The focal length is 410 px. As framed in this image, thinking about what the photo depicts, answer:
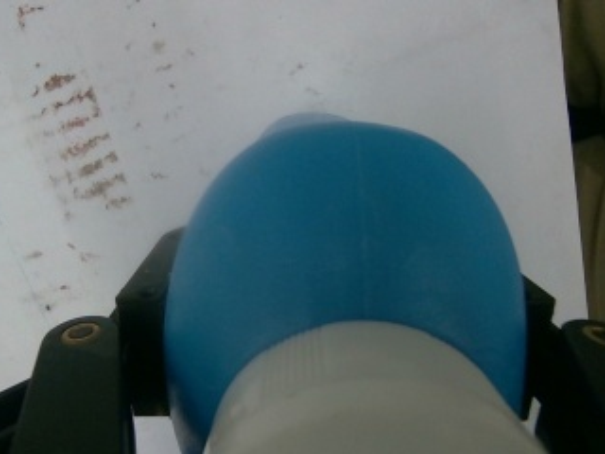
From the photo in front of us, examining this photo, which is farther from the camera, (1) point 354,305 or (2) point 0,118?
(2) point 0,118

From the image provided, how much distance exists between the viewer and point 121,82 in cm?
19.9

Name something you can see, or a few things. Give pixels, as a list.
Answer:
- blue bottle (346, 256)

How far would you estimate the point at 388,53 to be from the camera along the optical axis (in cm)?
20.1

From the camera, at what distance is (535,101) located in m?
0.210

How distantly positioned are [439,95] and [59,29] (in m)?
0.189

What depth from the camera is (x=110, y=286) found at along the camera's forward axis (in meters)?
0.223

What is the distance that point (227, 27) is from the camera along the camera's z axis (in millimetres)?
195

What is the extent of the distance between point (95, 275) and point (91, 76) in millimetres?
105

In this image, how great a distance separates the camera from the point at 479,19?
0.200 meters

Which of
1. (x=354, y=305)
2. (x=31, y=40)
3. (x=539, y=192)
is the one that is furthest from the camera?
(x=539, y=192)

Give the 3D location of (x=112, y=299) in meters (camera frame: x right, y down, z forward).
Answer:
(-0.108, 0.041, 0.225)

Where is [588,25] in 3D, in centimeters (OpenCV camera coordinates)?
(20.9, -14.8, 31.5)

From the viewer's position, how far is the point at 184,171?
210 mm

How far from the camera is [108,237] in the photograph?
0.711 ft

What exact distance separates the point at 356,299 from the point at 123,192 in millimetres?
180

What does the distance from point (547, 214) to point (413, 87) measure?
9.8 cm
